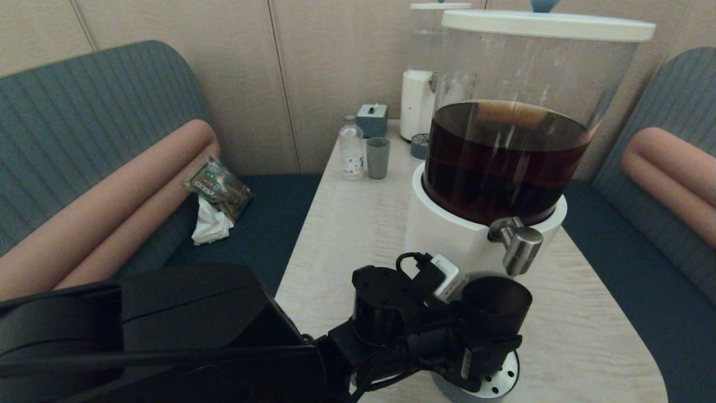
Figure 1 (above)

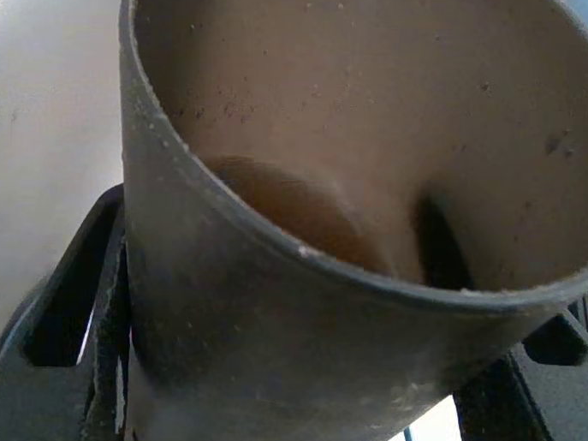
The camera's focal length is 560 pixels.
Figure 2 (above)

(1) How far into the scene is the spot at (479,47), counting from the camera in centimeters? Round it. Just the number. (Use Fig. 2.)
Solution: 13
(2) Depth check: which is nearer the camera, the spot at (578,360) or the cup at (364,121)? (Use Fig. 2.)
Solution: spot at (578,360)
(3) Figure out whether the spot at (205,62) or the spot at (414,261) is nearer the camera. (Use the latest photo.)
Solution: spot at (205,62)
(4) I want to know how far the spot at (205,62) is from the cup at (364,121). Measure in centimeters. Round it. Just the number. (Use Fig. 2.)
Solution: 5
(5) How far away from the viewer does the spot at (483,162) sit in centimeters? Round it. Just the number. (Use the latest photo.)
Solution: 14
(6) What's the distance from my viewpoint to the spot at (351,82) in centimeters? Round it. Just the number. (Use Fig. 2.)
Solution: 15
